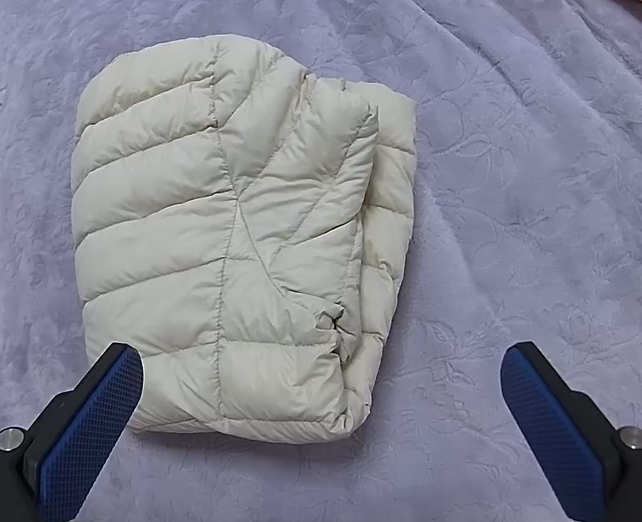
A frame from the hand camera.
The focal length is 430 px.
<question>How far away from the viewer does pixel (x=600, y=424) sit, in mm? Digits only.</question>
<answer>73</answer>
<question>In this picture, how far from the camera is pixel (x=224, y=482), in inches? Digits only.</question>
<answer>12.0</answer>
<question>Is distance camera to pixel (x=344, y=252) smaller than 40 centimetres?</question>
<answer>Yes</answer>
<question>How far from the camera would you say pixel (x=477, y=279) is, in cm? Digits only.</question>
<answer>32.3</answer>
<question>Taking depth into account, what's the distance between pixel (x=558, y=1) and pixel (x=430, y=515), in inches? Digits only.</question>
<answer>20.7</answer>
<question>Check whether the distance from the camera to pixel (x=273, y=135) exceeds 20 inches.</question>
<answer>No</answer>
